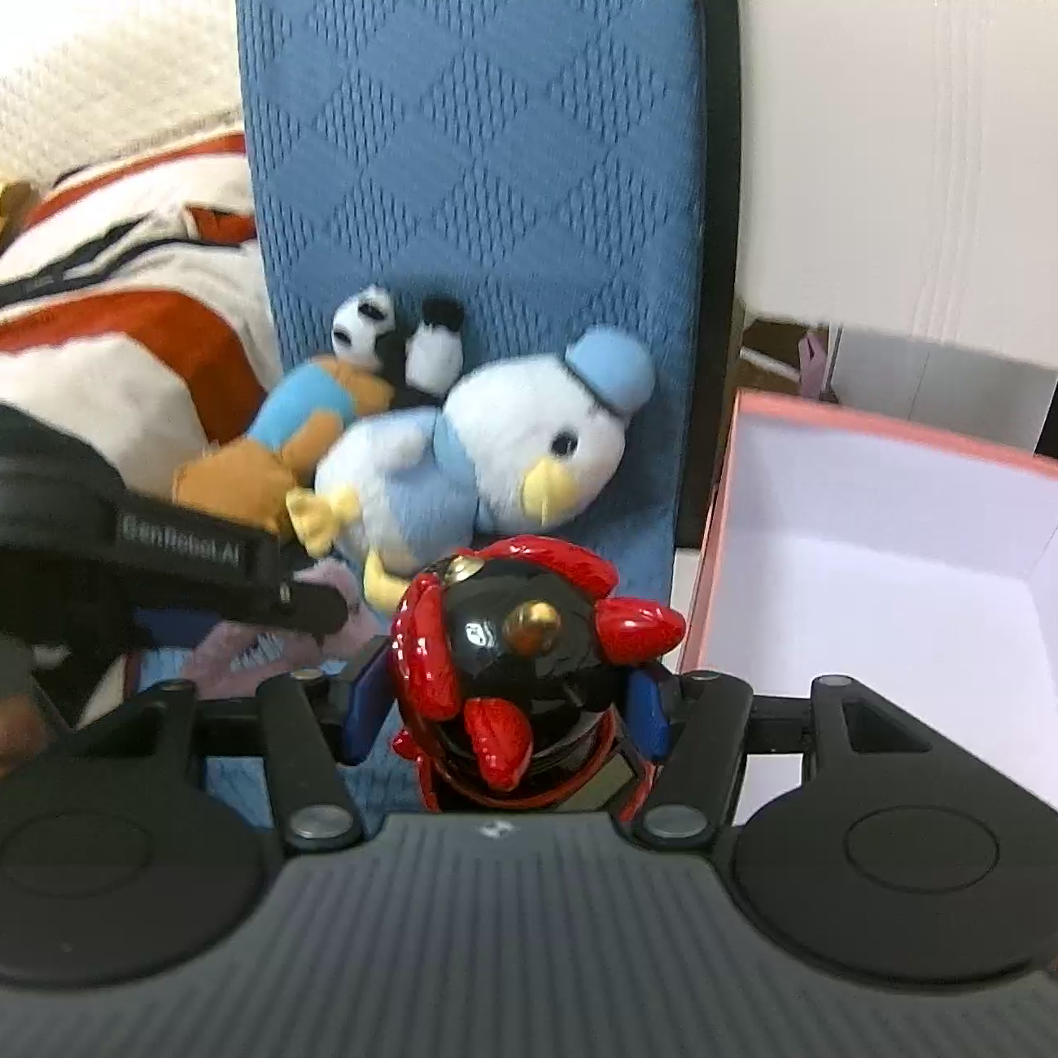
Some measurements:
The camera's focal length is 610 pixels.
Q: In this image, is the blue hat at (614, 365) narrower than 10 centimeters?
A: yes
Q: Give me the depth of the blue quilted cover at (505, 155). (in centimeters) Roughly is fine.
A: 34 centimeters
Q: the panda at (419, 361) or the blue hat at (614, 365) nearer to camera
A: the blue hat
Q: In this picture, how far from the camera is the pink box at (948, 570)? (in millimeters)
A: 368 millimeters
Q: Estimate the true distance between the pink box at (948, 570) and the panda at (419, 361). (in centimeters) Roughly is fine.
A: 43 centimeters
